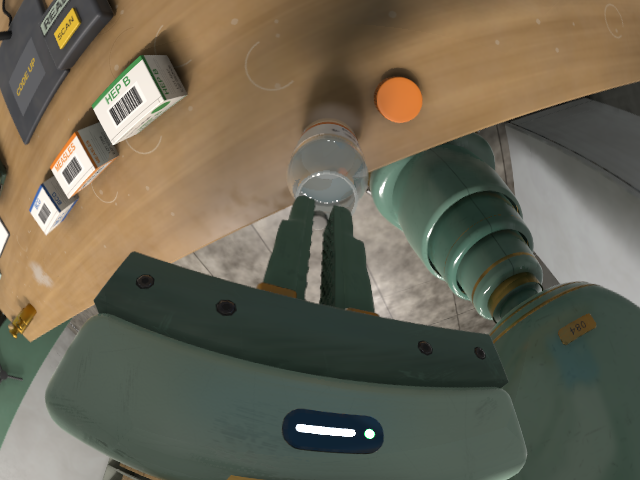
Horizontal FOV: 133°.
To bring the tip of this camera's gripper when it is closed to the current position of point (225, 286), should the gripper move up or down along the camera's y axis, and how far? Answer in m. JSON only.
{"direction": "down", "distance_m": 0.024}

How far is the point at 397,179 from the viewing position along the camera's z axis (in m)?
0.84

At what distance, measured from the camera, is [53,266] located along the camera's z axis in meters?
0.40

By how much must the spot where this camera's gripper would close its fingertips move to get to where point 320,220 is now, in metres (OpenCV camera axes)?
(0.001, 0.002, -0.004)

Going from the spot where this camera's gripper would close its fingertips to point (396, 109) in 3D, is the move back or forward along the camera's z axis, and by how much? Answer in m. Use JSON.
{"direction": "forward", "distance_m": 0.082}

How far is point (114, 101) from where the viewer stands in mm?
197

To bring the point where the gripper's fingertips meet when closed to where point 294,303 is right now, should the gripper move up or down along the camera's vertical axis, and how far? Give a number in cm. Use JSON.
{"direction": "down", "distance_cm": 2.8}

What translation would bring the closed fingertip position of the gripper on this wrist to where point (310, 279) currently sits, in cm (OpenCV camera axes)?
(-5.0, 22.1, 129.1)

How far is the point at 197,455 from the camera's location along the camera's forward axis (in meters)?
0.03

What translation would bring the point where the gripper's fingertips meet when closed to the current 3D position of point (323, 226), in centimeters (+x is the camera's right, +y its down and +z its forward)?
(0.2, 0.5, -0.2)

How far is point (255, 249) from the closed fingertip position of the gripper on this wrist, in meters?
1.24

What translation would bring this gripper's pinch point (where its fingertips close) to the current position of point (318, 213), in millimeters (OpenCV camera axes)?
(0, -1, -5)

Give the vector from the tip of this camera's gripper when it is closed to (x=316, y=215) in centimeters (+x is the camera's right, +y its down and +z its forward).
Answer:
(-0.2, 0.0, -0.5)

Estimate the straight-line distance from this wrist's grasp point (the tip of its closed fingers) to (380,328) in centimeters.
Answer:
9.4

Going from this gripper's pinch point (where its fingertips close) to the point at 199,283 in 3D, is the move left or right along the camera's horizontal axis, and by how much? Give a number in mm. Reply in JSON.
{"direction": "left", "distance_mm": 28}

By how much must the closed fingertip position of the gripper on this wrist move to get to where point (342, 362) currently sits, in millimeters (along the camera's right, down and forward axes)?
(5, 39, -97)

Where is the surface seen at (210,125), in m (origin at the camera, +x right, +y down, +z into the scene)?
(-0.118, -0.123, 0.264)
